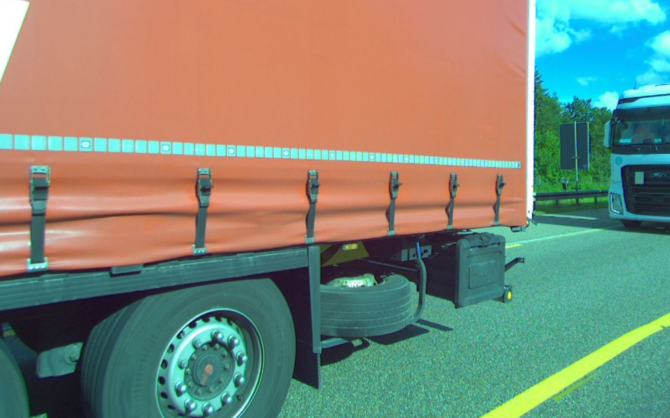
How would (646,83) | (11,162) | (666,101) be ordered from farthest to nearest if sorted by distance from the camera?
1. (646,83)
2. (666,101)
3. (11,162)

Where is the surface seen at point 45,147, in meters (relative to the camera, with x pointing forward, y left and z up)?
(1.81, 1.07, 0.22)

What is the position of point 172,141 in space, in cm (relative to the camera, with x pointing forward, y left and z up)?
(214, 71, 29)

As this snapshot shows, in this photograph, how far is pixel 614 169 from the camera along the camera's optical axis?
44.8ft

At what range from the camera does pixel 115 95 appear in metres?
2.42

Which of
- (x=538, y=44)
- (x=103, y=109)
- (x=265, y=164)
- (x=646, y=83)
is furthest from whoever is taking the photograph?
(x=646, y=83)

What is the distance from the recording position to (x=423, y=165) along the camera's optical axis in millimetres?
3739

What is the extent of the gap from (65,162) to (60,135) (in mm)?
405

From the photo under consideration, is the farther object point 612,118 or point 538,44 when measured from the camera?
point 612,118

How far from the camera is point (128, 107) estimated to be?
95.5 inches

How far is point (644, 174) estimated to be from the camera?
13.1 m

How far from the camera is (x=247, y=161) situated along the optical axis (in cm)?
275

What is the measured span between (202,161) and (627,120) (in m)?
14.2

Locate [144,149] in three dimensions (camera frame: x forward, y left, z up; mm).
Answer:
(2049, 794, 239)

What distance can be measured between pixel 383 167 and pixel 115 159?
73.4 inches

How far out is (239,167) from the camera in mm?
2904

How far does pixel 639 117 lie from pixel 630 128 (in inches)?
19.2

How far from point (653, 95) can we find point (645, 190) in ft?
7.86

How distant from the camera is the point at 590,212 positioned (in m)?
18.8

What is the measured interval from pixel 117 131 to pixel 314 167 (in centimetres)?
124

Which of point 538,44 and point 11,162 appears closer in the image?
point 11,162

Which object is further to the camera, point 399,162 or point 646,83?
point 646,83

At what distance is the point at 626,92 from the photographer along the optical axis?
45.0 feet
